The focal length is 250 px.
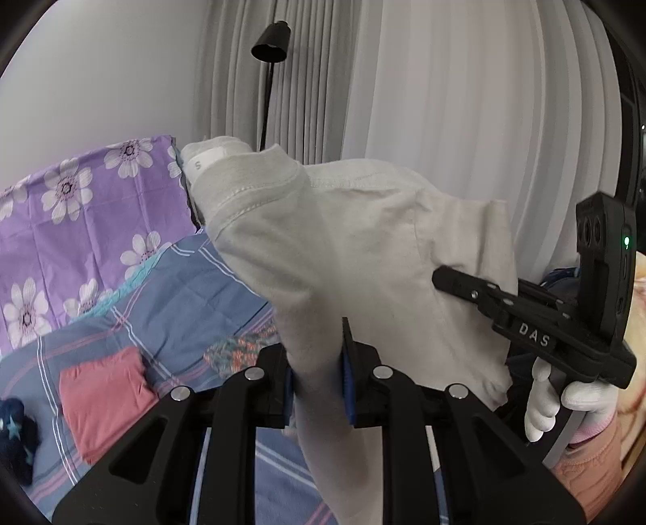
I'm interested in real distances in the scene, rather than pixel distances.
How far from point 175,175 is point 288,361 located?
3.735 feet

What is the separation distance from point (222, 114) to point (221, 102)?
0.066 meters

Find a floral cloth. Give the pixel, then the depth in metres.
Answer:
(238, 351), 0.402 metres

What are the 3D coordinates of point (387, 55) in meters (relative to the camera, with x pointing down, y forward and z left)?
(-0.728, 0.622, -0.237)

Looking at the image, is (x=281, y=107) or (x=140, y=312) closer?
(x=140, y=312)

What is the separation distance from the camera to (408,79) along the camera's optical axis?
2.095 feet

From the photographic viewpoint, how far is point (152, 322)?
49.5 cm

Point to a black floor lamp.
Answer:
(271, 45)

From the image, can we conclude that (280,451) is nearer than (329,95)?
Yes

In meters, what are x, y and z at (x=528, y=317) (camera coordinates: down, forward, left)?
(0.028, 0.092, -0.107)

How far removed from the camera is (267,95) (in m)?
0.885

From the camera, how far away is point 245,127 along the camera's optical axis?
1012mm

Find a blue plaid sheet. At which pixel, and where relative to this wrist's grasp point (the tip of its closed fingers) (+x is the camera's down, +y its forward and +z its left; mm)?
(194, 291), offset (37, 438, 318)

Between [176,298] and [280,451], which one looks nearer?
[280,451]

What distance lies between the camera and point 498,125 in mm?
557

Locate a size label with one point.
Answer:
[202,162]

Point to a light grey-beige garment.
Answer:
[363,250]

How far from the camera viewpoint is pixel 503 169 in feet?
2.020

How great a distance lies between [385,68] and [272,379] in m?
0.954

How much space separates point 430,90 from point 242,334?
35.66 inches

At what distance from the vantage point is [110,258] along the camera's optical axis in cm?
67.6

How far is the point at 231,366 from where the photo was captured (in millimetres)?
373

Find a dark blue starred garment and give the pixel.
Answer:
[16,436]
